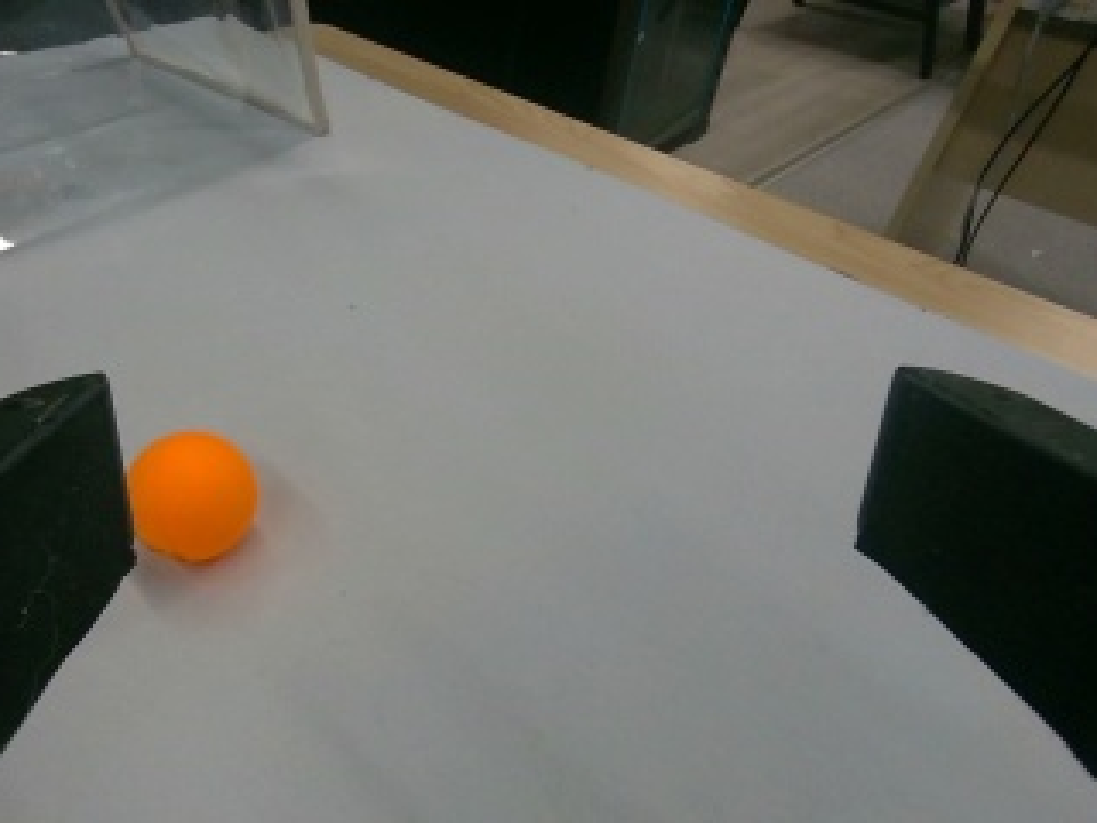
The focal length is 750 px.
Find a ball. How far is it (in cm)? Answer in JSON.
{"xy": [193, 495], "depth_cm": 21.7}
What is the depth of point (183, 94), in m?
0.516
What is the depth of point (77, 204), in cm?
39.9
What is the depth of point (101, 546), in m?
0.080
